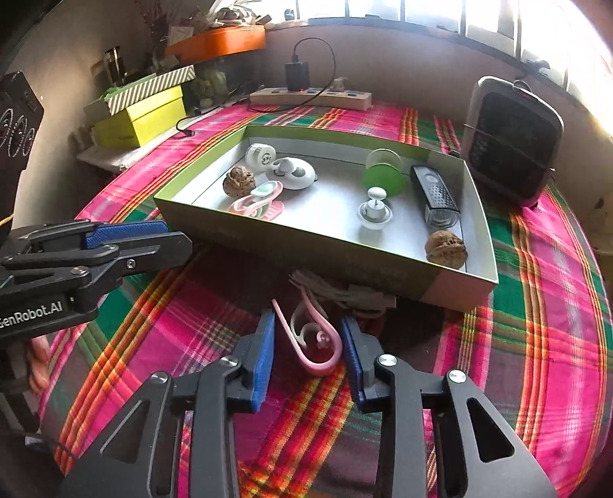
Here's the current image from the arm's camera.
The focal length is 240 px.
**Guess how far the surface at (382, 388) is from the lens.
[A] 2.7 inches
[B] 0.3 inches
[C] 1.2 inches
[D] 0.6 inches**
[A]

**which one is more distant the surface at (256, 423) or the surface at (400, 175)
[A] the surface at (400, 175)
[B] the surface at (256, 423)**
[A]

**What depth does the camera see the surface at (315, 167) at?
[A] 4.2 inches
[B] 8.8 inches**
[B]

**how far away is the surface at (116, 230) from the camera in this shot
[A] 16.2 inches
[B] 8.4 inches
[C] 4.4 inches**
[C]

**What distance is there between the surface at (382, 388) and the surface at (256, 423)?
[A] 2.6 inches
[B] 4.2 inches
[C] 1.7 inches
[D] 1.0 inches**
[A]

